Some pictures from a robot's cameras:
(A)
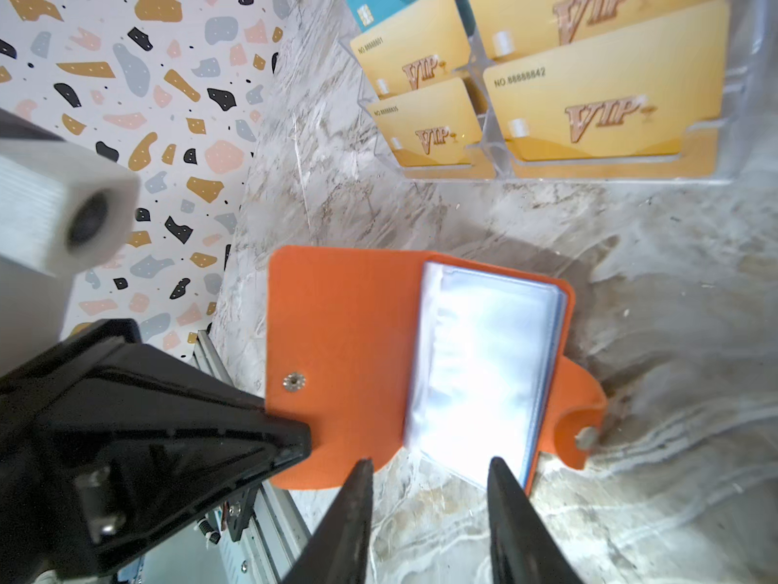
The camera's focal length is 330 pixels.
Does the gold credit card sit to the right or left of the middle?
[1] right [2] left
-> [1]
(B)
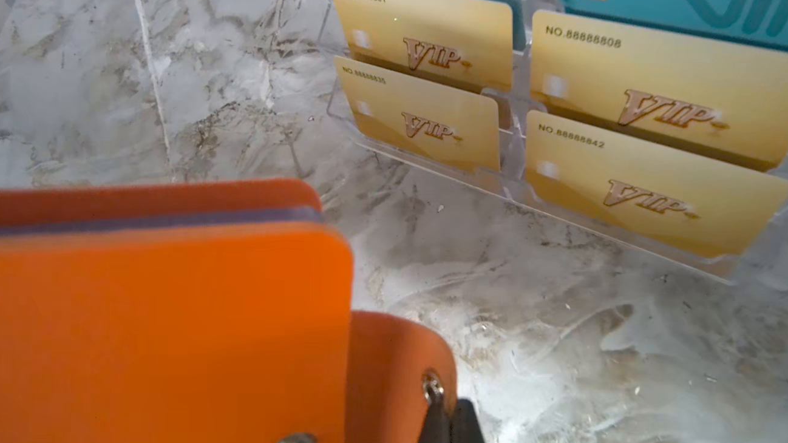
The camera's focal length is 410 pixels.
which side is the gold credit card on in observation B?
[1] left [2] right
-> [2]
